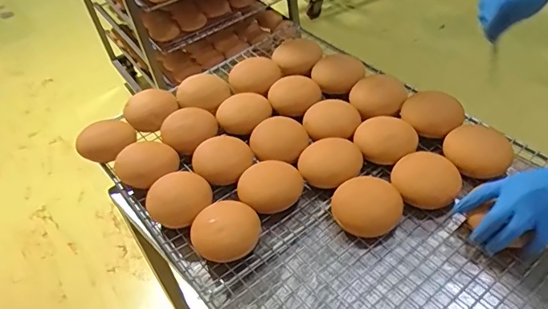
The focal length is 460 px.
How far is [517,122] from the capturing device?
2.17 meters

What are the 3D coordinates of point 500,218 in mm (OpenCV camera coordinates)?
(284, 80, 579)

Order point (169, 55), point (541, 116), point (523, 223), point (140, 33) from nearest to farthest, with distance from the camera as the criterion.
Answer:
point (523, 223)
point (169, 55)
point (140, 33)
point (541, 116)

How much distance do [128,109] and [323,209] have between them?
40.3cm

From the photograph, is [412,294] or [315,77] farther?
[315,77]

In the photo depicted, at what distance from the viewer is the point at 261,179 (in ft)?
2.32

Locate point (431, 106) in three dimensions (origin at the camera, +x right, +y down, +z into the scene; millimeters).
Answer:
(262, -79, 767)

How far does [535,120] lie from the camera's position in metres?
2.14

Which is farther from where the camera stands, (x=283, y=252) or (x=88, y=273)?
(x=88, y=273)

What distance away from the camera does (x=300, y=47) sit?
3.117ft

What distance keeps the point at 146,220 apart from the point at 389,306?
0.37 metres

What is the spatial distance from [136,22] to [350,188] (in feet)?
4.22

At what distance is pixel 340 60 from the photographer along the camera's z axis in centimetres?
86.6

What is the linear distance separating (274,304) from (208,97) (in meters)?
0.41

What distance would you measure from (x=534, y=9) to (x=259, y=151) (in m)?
0.54

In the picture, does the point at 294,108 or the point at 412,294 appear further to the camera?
the point at 294,108

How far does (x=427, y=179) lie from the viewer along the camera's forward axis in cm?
66.8

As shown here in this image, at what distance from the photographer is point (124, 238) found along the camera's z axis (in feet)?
5.80

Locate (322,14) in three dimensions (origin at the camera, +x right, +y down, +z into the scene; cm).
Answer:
(29.5, -85.1, 280.1)

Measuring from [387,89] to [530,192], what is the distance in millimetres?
318

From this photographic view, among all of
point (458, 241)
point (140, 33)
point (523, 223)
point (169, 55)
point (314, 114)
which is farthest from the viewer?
point (140, 33)

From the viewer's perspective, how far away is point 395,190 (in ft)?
2.18

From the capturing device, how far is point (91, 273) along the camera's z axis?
1.68m
